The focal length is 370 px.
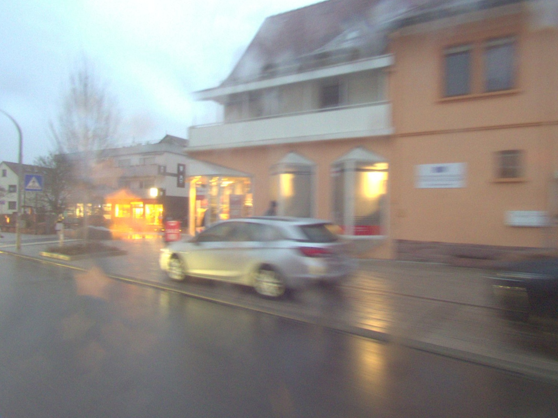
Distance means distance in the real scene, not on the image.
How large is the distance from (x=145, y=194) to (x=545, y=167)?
135 ft

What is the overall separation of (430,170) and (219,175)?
7177mm

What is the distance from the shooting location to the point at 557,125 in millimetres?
9866

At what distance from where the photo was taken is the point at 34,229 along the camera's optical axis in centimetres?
2457

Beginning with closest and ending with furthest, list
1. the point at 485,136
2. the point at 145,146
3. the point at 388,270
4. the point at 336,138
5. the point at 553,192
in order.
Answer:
the point at 553,192, the point at 485,136, the point at 388,270, the point at 336,138, the point at 145,146

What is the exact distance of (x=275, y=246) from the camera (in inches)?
257

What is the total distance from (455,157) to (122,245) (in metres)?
13.4

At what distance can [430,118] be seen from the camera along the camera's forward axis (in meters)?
11.2

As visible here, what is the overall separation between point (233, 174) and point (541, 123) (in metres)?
9.38

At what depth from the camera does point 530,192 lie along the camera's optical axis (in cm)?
1010

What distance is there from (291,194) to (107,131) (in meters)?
7.03

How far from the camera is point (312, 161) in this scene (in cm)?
1279

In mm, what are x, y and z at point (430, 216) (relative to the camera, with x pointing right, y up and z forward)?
(4471, -231, 11185)

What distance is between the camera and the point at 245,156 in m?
14.2

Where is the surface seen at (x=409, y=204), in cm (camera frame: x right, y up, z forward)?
(396, 13, 1146)

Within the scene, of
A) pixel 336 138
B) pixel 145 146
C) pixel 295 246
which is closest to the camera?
pixel 295 246

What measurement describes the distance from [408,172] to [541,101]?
3636 millimetres

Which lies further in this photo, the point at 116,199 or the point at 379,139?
the point at 116,199

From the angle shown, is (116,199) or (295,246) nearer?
(295,246)

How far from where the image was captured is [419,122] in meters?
11.4

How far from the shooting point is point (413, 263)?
11.2 m

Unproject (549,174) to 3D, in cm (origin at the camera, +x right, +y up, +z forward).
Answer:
(696, 87, 990)

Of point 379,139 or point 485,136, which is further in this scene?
point 379,139
